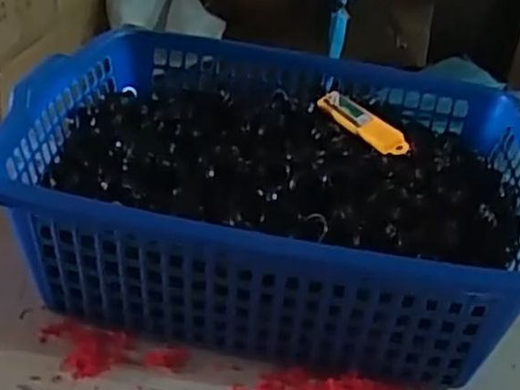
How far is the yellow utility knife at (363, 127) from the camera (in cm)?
68.3
